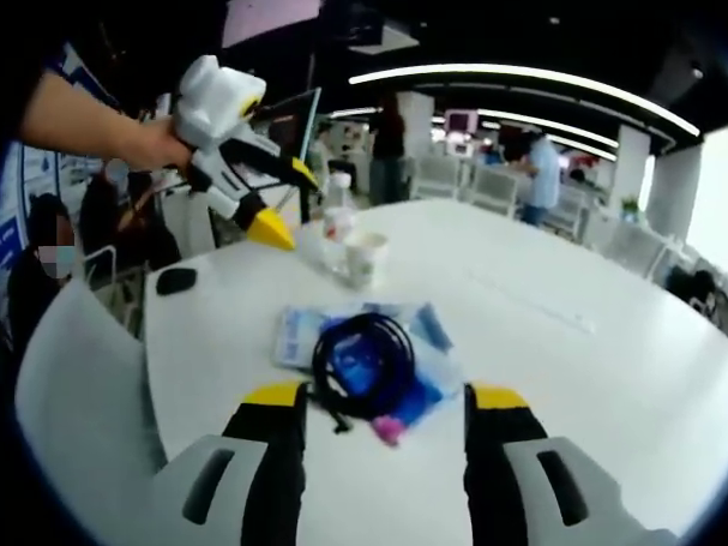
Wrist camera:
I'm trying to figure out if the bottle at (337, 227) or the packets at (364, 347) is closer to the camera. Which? packets
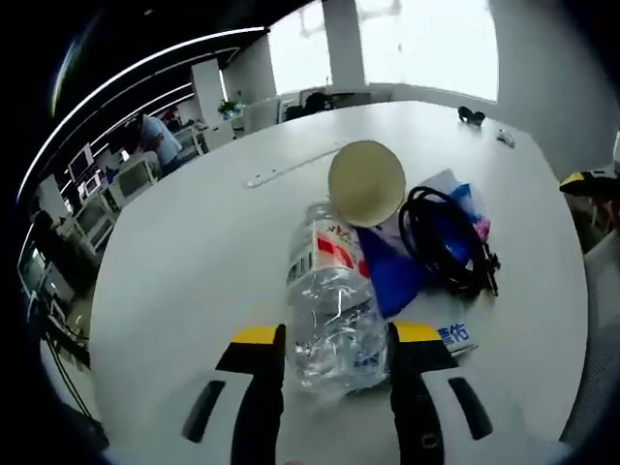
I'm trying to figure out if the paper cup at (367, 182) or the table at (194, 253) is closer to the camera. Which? paper cup
